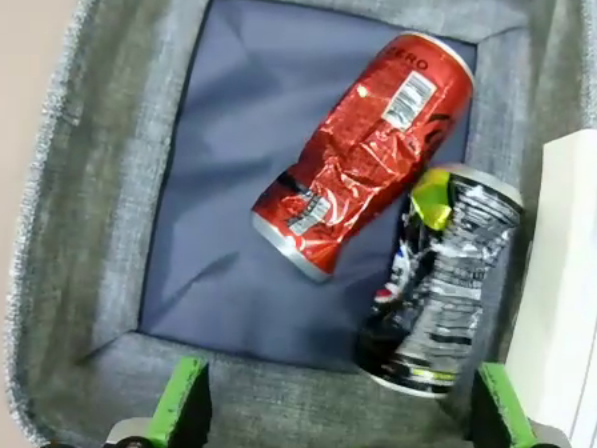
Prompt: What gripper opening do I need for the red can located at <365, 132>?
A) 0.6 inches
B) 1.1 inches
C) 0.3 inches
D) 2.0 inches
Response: D

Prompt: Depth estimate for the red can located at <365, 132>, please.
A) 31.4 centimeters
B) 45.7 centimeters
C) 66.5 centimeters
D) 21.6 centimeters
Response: D

